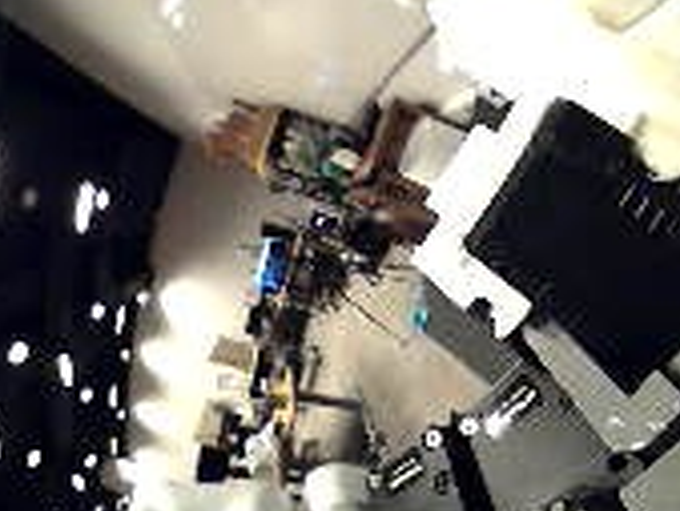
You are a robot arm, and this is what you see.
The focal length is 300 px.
camera-to-surface at (102, 279) distance (metres):
4.59
the surface at (251, 90) depth (metres):
2.04
the surface at (348, 154) depth (from camera) (metres):
1.62
far object the surface at (138, 472) vs the surface at (98, 239):
surface at (138, 472)
estimated depth of the surface at (263, 215) (metres):
6.11
viewer distance to the surface at (106, 339) (metres):
4.98
